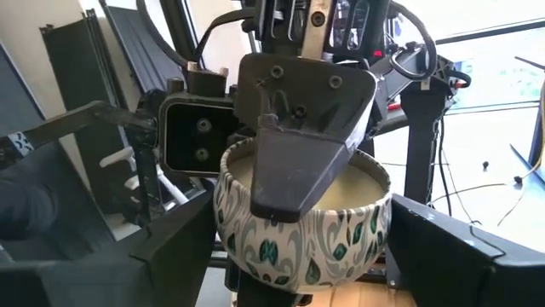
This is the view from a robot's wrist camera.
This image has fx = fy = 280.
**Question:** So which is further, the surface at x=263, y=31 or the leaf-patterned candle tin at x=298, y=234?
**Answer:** surface at x=263, y=31

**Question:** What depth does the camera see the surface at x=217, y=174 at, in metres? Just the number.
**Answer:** 0.154

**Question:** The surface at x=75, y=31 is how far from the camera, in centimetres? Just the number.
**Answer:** 174.1

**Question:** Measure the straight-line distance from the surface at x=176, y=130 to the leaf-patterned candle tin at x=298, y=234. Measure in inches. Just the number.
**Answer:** 3.7

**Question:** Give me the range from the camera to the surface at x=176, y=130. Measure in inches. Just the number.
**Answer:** 5.6

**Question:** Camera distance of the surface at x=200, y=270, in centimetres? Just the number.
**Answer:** 8.7

